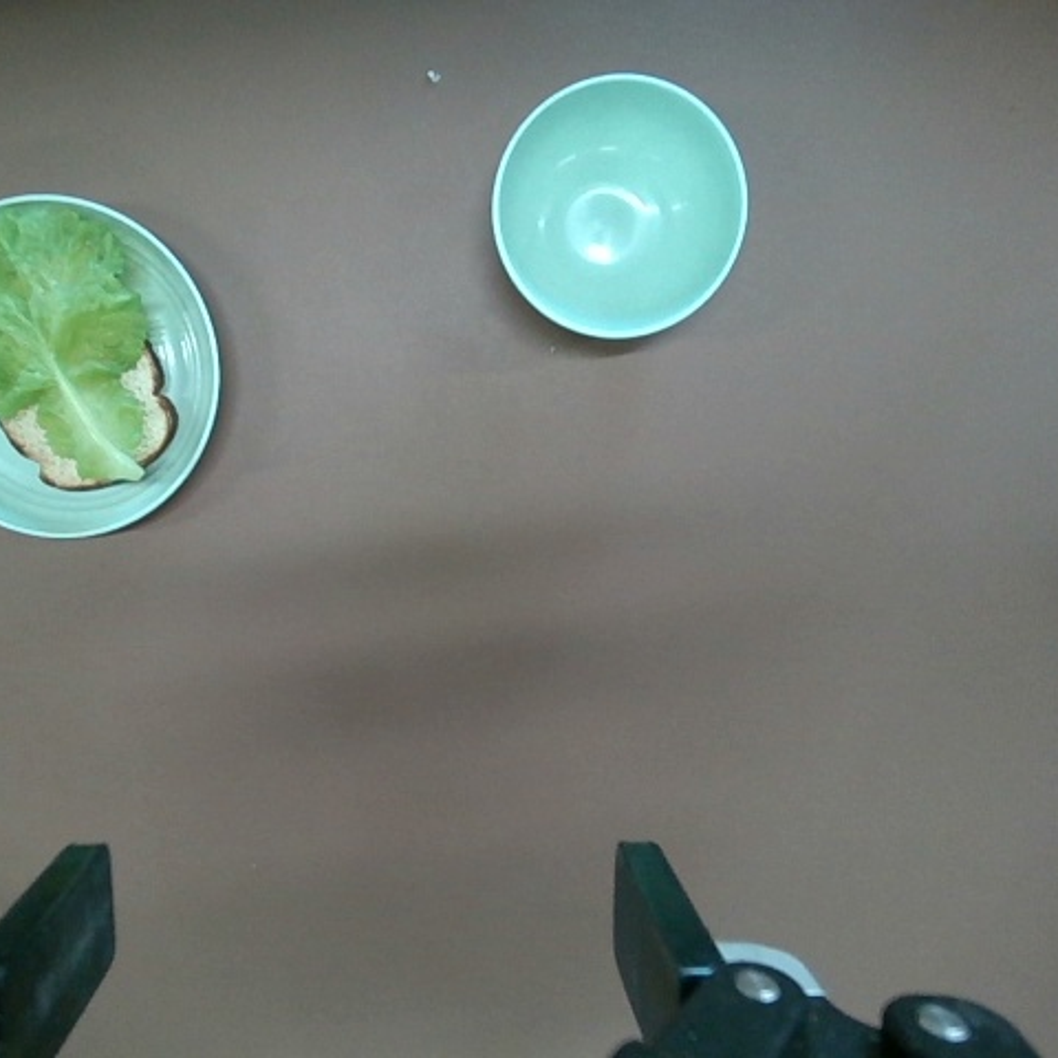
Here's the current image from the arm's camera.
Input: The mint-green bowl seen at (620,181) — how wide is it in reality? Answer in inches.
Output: Best guess: 5.3 inches.
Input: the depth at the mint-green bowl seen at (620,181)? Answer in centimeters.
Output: About 48.2 centimeters.
